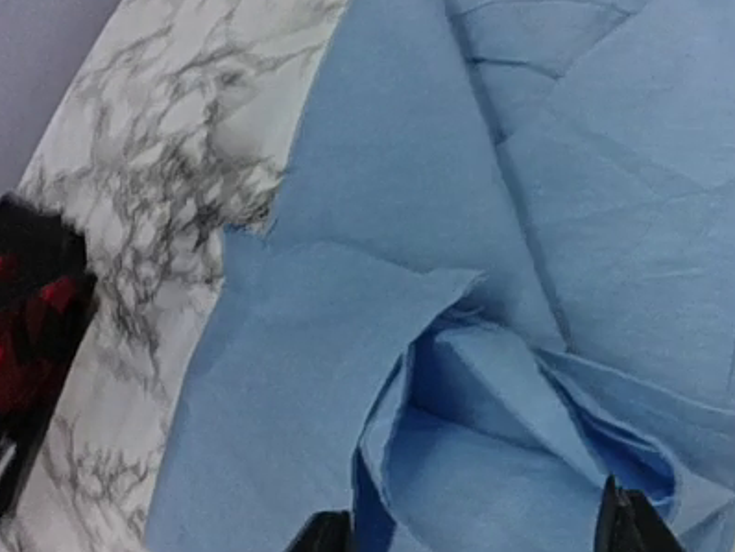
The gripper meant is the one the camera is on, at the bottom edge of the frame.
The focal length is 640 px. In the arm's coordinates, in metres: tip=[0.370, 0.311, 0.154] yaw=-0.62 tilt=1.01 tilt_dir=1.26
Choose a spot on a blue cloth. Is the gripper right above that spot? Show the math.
Blue cloth: pixel (514, 292)
Spot straight below the gripper: (626, 526)
Offset right in the picture: about -0.030 m
Offset up in the picture: about 0.088 m
Picture right, in the arm's axes = (cos(yaw), sin(yaw)) = (cos(-0.62), sin(-0.62)) = (0.814, -0.581)
Picture up, in the arm's axes = (-sin(yaw), cos(yaw)) = (0.581, 0.814)
Move = offset right * picture right + offset up * picture up = -0.030 * (0.814, -0.581) + 0.088 * (0.581, 0.814) = (0.027, 0.089) m
Target = tip + move = (0.370, 0.311) + (0.027, 0.089) = (0.397, 0.400) m
Distance to move = sqrt(0.027^2 + 0.089^2) = 0.093 m
Lined up (within 0.02 m)? 0.093 >= 0.02, so no
